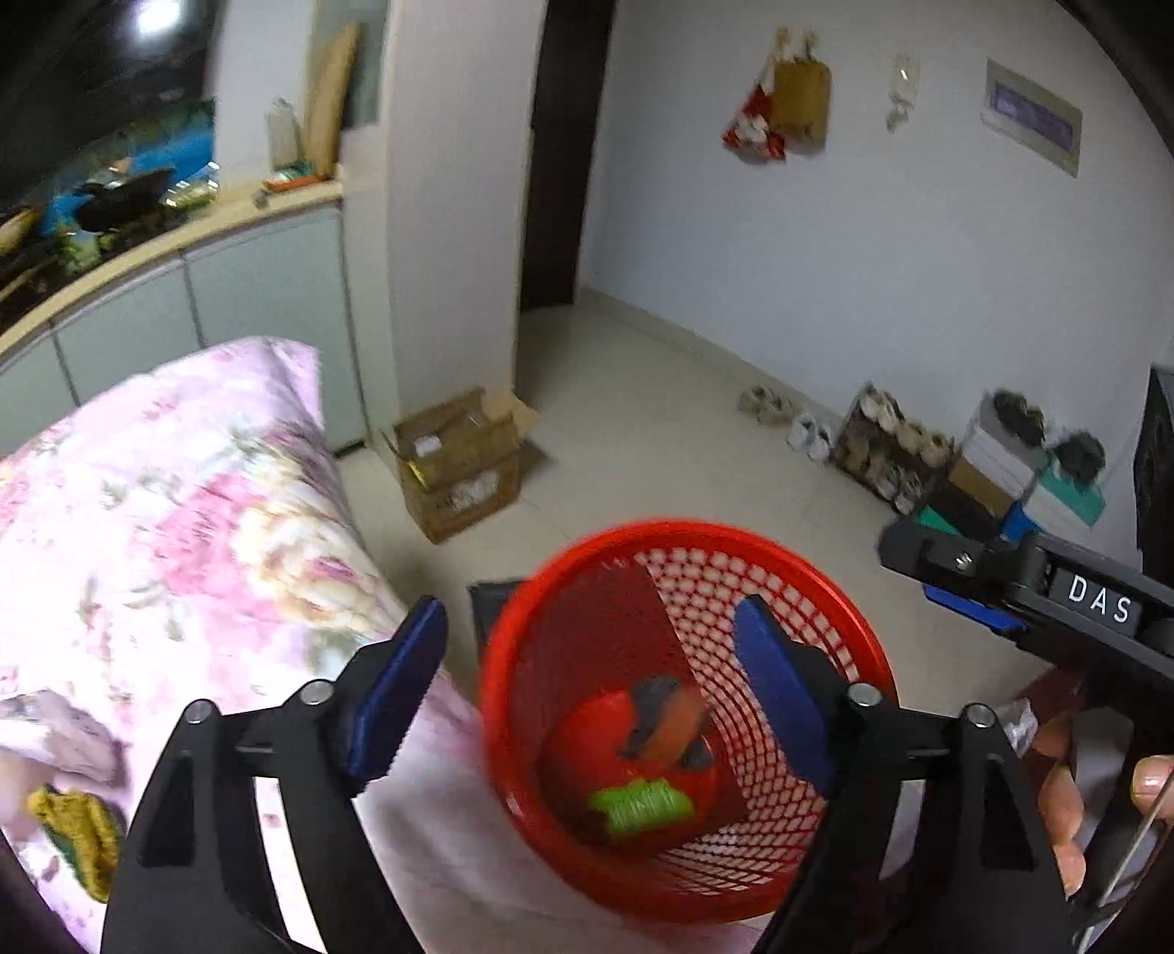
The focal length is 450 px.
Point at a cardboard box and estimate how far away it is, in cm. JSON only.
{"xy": [454, 455], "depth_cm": 93.0}
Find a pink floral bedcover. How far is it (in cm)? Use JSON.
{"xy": [258, 597], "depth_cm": 15.3}
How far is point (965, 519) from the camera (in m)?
1.12
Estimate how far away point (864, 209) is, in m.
1.14
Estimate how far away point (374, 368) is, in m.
0.96
